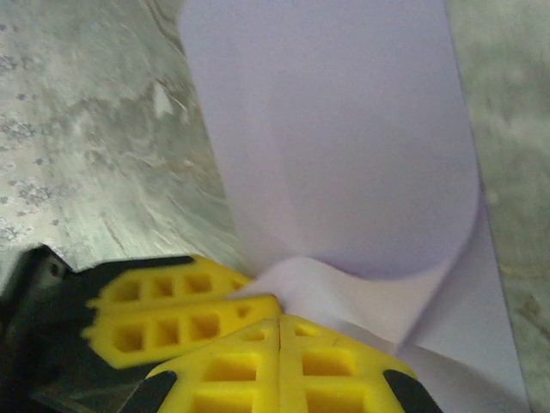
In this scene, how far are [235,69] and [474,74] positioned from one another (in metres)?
0.08

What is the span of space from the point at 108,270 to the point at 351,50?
11.4 cm

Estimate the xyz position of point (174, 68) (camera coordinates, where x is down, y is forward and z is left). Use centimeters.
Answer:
(-6.5, 15.6, 4.8)

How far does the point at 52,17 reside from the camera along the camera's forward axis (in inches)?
12.51

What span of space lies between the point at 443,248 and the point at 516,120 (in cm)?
3.1

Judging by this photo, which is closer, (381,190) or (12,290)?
(381,190)

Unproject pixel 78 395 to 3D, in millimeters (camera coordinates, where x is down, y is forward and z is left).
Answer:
(52, 92, 55)

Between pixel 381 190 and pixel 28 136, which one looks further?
pixel 28 136

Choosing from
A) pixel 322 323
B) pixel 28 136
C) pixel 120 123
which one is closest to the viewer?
pixel 322 323

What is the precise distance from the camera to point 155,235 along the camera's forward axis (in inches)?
9.16

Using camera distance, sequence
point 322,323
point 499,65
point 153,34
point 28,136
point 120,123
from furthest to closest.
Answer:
point 28,136 → point 120,123 → point 153,34 → point 322,323 → point 499,65

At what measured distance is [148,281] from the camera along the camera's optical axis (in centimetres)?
12.6

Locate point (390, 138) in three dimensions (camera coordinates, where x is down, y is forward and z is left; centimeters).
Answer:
(-1.7, 8.1, -2.8)

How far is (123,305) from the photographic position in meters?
0.12

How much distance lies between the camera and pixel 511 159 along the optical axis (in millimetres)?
63

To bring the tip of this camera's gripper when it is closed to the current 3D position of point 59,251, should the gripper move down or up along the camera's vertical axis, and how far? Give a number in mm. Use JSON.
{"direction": "down", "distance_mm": 49}

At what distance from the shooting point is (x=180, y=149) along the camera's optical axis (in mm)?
171

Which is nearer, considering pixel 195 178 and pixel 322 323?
pixel 322 323

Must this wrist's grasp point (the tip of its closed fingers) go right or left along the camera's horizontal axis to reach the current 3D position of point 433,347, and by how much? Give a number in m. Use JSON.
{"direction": "right", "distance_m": 0.039}

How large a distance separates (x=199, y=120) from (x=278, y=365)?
0.11 metres

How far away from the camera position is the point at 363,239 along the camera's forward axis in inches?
3.71

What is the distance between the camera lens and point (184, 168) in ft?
0.57

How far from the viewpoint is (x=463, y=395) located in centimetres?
8.2

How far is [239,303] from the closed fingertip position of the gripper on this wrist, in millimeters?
31

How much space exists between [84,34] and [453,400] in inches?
12.26

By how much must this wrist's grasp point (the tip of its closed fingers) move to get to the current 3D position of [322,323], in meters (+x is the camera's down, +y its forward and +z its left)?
(0.005, 0.022, -0.015)

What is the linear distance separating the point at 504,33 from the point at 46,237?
734mm
